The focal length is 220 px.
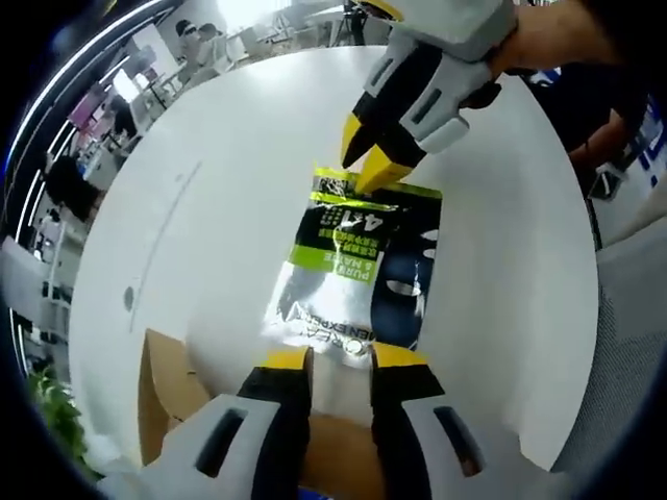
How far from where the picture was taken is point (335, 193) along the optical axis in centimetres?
20.1

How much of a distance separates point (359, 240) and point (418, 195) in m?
0.068

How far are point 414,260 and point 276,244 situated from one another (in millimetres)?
120

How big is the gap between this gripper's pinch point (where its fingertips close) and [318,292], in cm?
5.0

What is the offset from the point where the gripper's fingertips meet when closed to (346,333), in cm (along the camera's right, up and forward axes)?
(0.6, -1.2, 2.9)

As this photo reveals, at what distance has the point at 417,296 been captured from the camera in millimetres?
155

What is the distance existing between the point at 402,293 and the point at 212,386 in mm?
195

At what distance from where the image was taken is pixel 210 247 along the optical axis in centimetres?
20.9

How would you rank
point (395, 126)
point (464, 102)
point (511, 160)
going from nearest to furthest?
point (464, 102)
point (395, 126)
point (511, 160)

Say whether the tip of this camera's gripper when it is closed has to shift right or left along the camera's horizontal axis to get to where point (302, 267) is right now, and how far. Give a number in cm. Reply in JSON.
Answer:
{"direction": "left", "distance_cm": 2.9}

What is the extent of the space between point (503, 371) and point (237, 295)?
24.0cm

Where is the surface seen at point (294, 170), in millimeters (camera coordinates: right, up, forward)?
(-51, 85, 225)

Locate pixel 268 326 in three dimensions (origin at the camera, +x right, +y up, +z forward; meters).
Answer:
(-0.060, -0.064, 0.166)

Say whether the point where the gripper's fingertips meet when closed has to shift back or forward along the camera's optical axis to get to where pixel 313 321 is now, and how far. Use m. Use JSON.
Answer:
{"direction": "forward", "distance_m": 0.037}

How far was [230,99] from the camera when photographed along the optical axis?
14.22 inches

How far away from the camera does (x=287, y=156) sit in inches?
9.32

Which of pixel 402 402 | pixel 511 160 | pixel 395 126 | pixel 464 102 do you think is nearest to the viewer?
pixel 402 402

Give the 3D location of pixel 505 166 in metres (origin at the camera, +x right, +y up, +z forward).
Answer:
(0.186, 0.093, 0.185)

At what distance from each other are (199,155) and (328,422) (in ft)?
1.301

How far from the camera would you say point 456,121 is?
9.1cm

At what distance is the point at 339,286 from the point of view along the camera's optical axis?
0.548 ft

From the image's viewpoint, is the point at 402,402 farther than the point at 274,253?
No

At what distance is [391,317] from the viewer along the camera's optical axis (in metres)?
0.152

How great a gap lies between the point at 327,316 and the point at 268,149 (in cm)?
21.5

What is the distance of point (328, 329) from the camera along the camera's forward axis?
0.515 feet

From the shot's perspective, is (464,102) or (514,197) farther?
(514,197)

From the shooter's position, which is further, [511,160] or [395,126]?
[511,160]
